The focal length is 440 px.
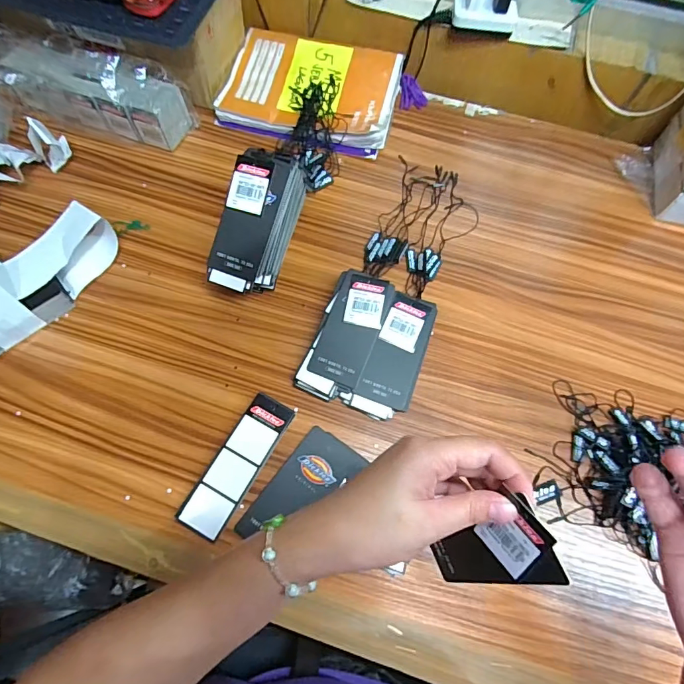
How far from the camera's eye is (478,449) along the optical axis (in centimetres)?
24.0

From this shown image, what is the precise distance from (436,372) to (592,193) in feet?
0.978

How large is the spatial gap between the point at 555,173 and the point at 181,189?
0.438m

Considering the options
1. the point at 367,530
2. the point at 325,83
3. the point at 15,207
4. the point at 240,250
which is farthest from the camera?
the point at 325,83

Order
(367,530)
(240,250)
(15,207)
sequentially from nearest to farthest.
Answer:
1. (367,530)
2. (240,250)
3. (15,207)

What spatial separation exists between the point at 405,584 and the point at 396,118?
510mm

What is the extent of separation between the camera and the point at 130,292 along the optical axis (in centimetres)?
44.2

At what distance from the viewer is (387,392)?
0.405m

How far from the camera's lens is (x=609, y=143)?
541mm

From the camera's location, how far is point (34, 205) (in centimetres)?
49.2

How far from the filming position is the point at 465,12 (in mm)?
488

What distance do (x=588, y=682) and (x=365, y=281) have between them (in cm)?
37.0

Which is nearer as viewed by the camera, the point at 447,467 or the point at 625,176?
the point at 447,467

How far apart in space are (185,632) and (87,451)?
0.676 feet

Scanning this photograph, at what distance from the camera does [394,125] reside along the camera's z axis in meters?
0.541

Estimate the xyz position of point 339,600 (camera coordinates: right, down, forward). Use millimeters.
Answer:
(-2, 204, 346)

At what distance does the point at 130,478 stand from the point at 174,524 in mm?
57

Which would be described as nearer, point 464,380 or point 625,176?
point 464,380

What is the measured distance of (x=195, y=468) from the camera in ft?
1.252

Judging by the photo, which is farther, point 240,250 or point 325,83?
point 325,83

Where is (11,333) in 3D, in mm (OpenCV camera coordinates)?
(-303, -8, 402)

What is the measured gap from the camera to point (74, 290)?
0.443 meters

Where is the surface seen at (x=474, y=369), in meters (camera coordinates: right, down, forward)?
(0.128, 0.027, 0.424)
